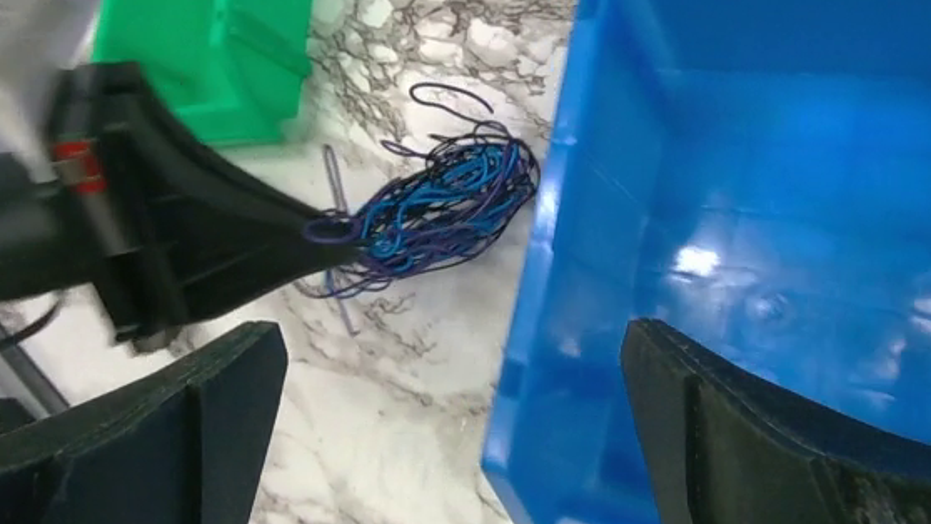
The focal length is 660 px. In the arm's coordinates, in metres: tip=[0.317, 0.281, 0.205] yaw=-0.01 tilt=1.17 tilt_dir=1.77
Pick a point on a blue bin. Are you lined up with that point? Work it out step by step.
Blue bin: pixel (776, 171)
Going straight down, the gripper lands at: (638, 375)
Gap right in the image ≈ 0.071 m
Gap up in the image ≈ 0.089 m
Image right, in the arm's axes = (cos(yaw), sin(yaw)) = (cos(-0.01), sin(-0.01)) = (1.000, -0.010)
Image up, in the arm's axes = (-sin(yaw), cos(yaw)) = (0.010, 1.000)
Move = gap right × image right + gap up × image up = 0.071 × (1.000, -0.010) + 0.089 × (0.010, 1.000) = (0.072, 0.088) m
New position = tip + move = (0.317, 0.281) + (0.072, 0.088) = (0.389, 0.369) m
Length of the move = √(0.072² + 0.088²) = 0.114 m
Lined up (within 0.02 m)? 0.114 ≥ 0.02, so no
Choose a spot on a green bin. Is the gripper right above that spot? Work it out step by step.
Green bin: pixel (201, 7)
Going straight down, the gripper lands at: (638, 375)
Gap right in the image ≈ -0.298 m
Gap up in the image ≈ 0.279 m
Image right, in the arm's axes = (cos(yaw), sin(yaw)) = (cos(-0.01), sin(-0.01)) = (1.000, -0.010)
Image up, in the arm's axes = (-sin(yaw), cos(yaw)) = (0.010, 1.000)
Move = gap right × image right + gap up × image up = -0.298 × (1.000, -0.010) + 0.279 × (0.010, 1.000) = (-0.295, 0.282) m
New position = tip + move = (0.317, 0.281) + (-0.295, 0.282) = (0.022, 0.563) m
Length of the move = √((-0.295)² + 0.282²) = 0.408 m
Lined up (within 0.02 m)? 0.408 ≥ 0.02, so no
